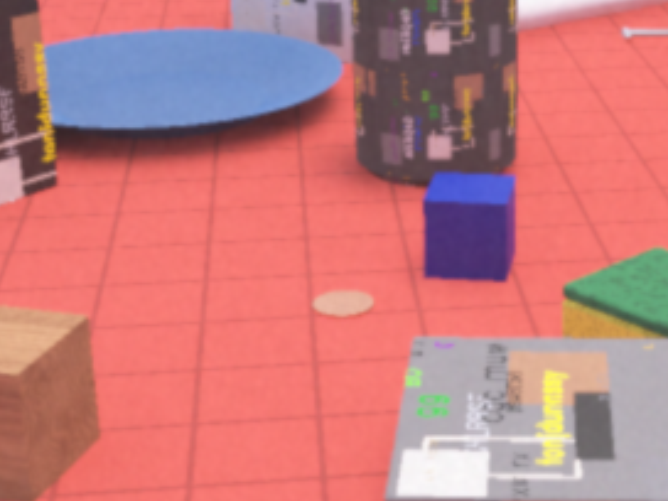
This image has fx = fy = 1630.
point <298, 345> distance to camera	66 cm
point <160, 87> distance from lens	101 cm
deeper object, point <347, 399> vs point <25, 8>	point <25, 8>
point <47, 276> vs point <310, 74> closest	point <47, 276>
